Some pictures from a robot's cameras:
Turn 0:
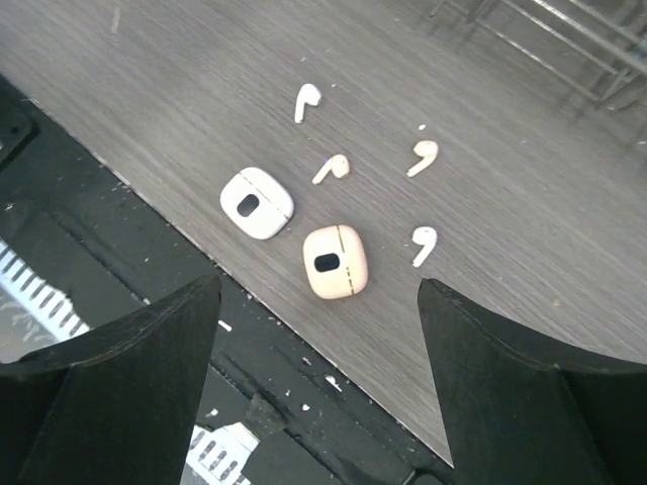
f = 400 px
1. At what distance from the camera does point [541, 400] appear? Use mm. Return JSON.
{"value_mm": 66}
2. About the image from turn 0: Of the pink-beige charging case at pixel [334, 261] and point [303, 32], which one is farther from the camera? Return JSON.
{"value": "point [303, 32]"}
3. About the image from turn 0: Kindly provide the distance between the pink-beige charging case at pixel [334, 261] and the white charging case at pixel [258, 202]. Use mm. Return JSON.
{"value_mm": 70}
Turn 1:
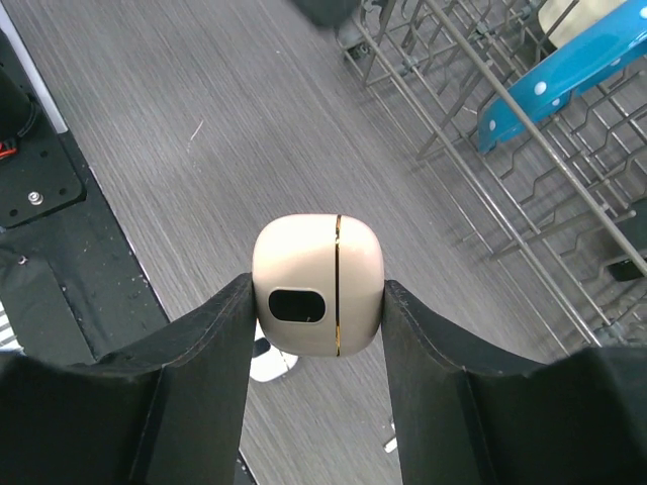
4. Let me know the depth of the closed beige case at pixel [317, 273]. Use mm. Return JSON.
{"value_mm": 124}
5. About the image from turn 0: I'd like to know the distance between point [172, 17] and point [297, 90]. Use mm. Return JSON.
{"value_mm": 128}
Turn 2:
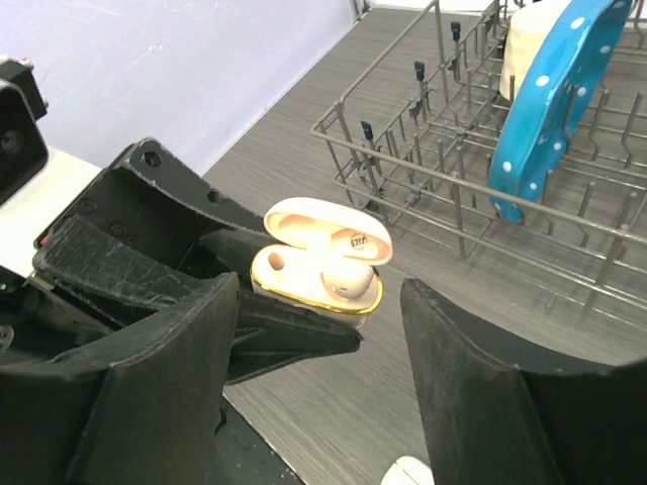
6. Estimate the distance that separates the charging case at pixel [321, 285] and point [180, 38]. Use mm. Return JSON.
{"value_mm": 602}
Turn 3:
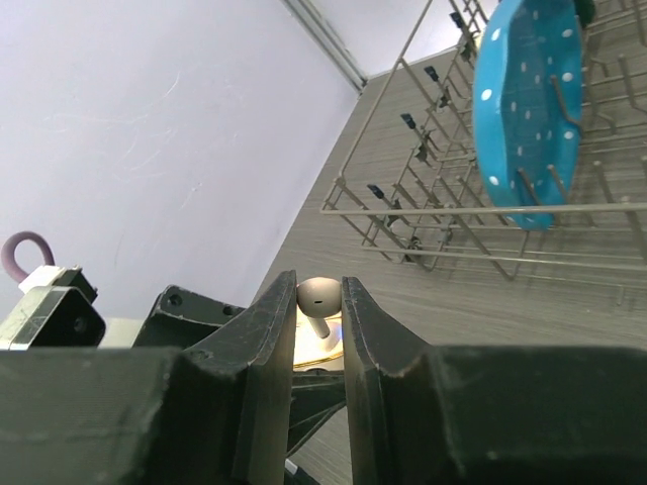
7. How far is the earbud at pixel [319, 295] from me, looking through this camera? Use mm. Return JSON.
{"value_mm": 146}
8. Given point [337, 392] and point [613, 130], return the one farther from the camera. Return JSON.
{"value": "point [613, 130]"}
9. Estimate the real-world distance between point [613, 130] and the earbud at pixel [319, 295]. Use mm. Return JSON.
{"value_mm": 415}
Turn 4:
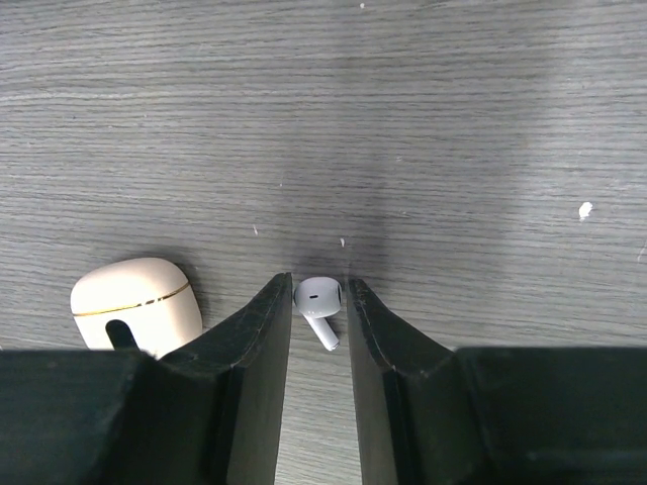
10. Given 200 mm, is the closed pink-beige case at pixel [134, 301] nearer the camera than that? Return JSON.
{"value": true}
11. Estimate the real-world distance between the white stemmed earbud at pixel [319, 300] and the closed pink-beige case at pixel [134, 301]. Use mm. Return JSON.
{"value_mm": 70}
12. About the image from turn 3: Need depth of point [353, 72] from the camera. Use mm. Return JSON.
{"value_mm": 876}
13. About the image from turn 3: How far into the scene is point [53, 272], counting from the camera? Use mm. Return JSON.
{"value_mm": 219}
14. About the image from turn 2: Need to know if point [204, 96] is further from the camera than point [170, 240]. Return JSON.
{"value": true}
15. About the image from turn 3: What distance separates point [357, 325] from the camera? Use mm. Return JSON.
{"value_mm": 97}
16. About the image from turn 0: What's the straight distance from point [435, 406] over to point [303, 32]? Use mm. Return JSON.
{"value_mm": 316}
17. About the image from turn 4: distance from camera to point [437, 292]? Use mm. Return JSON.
{"value_mm": 143}
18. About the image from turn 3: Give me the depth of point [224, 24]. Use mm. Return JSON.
{"value_mm": 703}
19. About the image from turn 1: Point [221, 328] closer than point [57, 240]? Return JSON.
{"value": true}
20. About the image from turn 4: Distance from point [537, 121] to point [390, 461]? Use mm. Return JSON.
{"value_mm": 107}
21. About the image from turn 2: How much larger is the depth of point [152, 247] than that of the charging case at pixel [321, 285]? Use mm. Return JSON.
{"value_mm": 27}
